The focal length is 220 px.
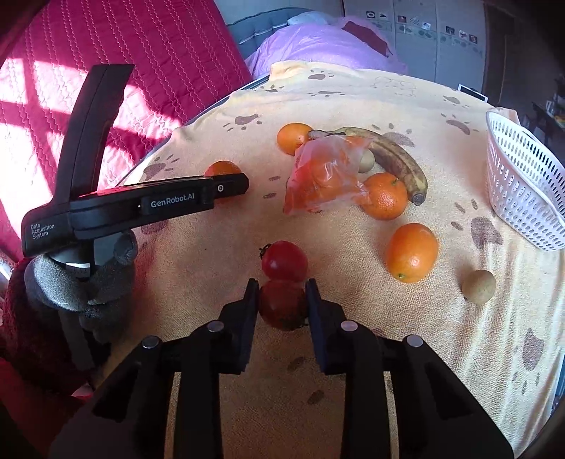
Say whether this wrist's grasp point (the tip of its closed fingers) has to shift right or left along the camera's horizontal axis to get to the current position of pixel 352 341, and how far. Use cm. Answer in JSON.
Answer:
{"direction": "right", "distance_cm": 2.5}

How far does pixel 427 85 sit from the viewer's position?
334 mm

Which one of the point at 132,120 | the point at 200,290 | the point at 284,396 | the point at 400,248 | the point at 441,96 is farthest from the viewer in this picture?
the point at 132,120

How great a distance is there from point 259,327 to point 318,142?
148mm

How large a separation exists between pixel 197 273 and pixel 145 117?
88.2 centimetres

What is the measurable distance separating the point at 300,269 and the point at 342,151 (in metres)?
0.095

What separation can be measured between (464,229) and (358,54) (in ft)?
3.761

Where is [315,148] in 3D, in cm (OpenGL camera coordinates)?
(2.9, 6.6, -16.2)

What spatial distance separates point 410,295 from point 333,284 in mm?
57

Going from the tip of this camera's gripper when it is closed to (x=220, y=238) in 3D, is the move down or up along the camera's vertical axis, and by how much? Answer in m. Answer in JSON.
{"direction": "up", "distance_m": 0.031}

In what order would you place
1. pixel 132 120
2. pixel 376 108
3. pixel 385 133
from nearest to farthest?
1. pixel 385 133
2. pixel 376 108
3. pixel 132 120

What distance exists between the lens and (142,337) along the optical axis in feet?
0.453

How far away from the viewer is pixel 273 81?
459mm

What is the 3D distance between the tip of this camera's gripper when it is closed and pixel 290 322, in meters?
0.025

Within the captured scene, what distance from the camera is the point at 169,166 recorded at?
0.282 meters

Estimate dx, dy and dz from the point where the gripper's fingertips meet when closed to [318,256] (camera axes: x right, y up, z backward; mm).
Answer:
(28, 18, -30)

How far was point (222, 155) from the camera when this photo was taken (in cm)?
27.0

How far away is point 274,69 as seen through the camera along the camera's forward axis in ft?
1.501

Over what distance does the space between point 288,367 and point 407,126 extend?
321 millimetres

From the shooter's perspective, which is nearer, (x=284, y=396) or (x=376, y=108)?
(x=284, y=396)

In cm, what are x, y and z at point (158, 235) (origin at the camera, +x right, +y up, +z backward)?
(-12.6, -0.4, -20.1)

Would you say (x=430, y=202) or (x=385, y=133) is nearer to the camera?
(x=430, y=202)

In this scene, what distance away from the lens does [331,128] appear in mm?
265

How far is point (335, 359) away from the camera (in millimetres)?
64

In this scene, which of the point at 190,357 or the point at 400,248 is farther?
the point at 400,248

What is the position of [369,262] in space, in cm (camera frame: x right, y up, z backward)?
(6.6, -2.2, -14.9)

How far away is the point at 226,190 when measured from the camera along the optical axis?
0.554ft
